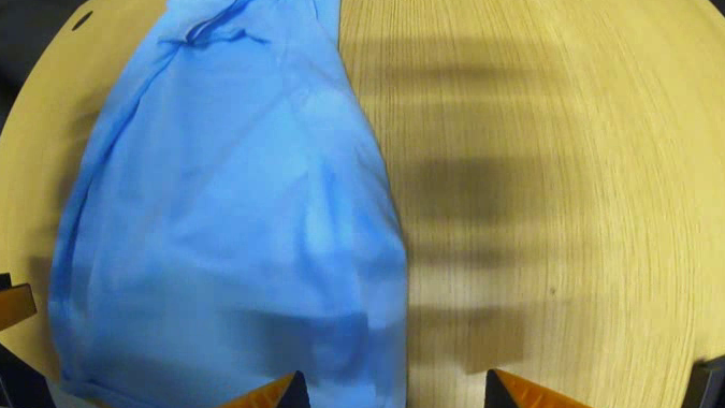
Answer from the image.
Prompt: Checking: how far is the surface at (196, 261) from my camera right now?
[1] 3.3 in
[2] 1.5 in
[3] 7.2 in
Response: 3

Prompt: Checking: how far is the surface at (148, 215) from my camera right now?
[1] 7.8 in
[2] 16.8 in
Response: 1

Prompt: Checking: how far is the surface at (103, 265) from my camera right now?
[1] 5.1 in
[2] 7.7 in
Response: 2

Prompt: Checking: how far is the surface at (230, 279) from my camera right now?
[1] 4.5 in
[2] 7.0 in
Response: 2

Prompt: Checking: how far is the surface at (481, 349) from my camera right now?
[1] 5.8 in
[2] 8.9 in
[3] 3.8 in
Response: 1

